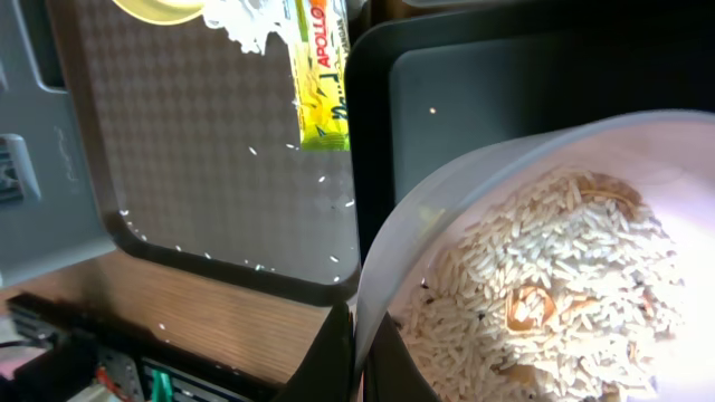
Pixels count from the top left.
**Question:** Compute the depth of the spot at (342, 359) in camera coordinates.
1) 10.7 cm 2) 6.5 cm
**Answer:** 2

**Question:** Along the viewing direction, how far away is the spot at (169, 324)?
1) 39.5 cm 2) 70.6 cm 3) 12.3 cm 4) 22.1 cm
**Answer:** 1

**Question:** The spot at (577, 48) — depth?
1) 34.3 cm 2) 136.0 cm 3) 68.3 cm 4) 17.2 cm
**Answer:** 4

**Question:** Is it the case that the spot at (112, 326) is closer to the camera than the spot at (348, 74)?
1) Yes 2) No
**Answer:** 2

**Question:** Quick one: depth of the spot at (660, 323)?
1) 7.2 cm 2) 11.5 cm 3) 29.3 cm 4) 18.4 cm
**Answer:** 2

